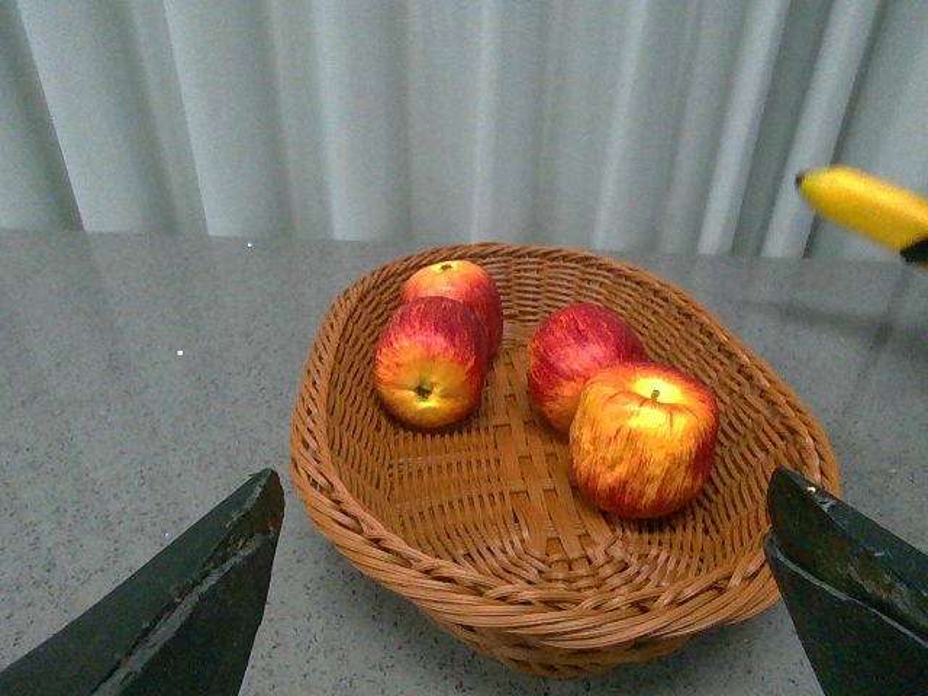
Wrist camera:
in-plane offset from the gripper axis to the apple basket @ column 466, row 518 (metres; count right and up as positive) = -0.007, -0.140
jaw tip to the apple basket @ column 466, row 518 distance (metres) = 0.189
